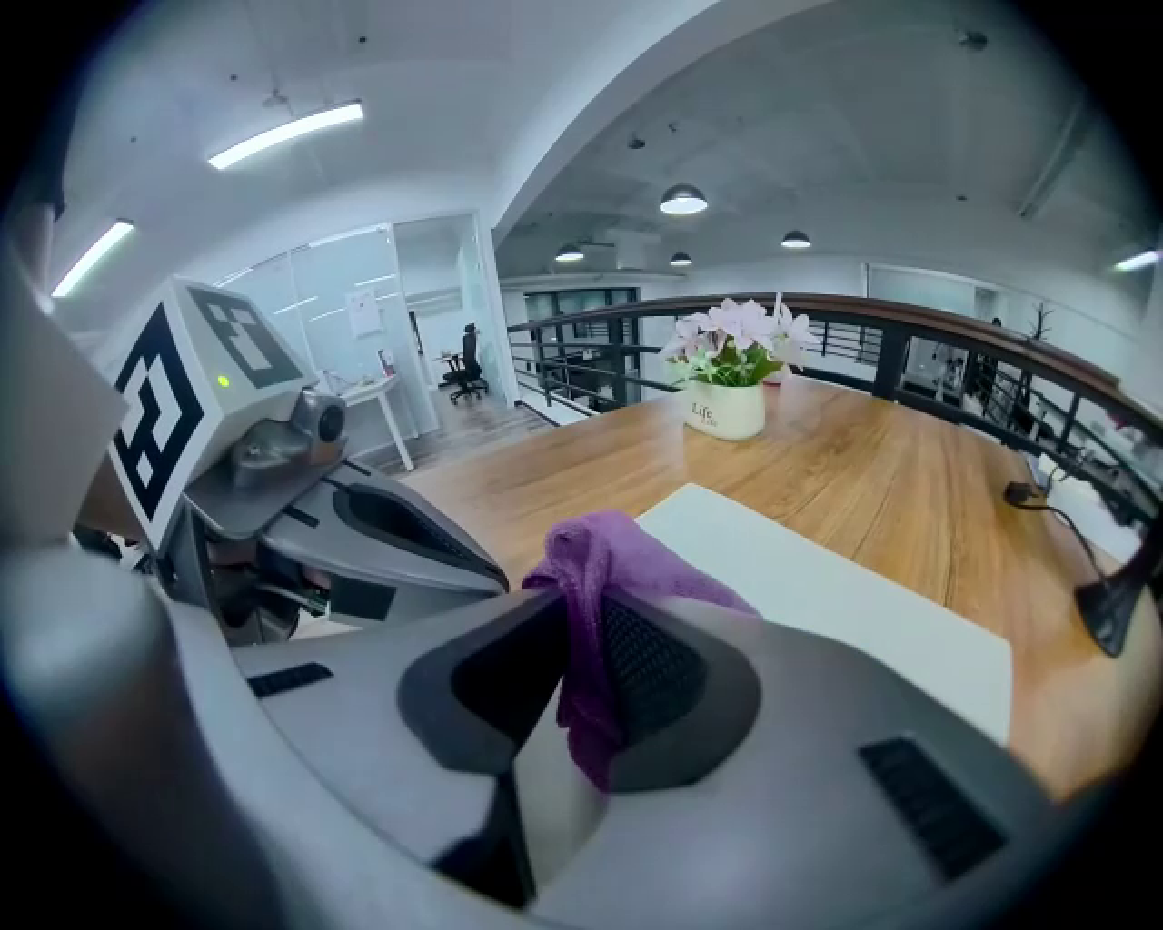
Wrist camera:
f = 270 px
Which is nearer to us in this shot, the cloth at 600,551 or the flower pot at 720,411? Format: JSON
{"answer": "cloth"}

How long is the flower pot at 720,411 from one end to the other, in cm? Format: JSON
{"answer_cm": 11.9}

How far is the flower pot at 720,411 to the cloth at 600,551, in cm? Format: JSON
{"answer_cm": 34.3}

